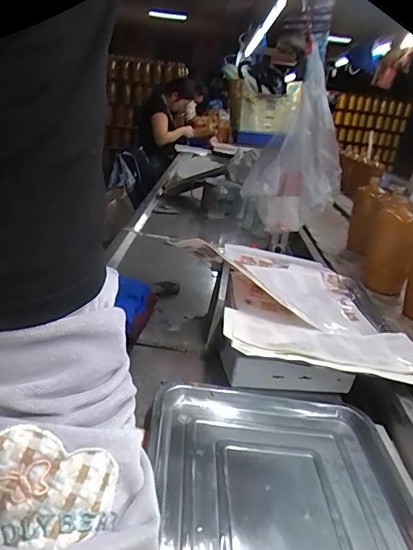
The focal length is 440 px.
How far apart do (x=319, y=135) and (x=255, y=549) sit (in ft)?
2.655

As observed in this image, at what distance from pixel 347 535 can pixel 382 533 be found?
1.36 inches

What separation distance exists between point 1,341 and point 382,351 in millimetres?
536

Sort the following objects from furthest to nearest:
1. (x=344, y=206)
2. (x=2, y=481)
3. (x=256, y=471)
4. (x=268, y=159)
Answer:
(x=344, y=206) → (x=268, y=159) → (x=256, y=471) → (x=2, y=481)

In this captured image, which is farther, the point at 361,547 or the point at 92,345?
the point at 361,547

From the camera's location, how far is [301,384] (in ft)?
1.936

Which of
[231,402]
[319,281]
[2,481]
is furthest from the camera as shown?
[319,281]

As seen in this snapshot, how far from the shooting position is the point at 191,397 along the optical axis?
0.512 metres

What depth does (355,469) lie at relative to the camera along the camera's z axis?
468 mm

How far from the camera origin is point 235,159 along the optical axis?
87.56 inches

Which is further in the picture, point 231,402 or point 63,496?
point 231,402

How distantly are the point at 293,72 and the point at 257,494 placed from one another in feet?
2.850

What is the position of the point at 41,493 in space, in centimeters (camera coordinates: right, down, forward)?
(-6.6, 8.7, 17.7)

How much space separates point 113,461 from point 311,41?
95.9 centimetres

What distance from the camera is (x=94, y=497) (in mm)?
186

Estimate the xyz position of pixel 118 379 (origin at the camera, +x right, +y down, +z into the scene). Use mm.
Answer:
(-43, 51, 217)

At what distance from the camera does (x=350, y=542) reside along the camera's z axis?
386 millimetres

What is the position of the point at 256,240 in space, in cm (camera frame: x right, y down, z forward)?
(14.6, -10.3, 130.0)

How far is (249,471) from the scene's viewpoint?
1.478 ft

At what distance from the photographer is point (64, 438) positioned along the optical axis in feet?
0.598

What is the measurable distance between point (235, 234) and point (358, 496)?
0.965 metres

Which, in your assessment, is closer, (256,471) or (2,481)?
(2,481)

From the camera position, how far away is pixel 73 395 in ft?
0.632
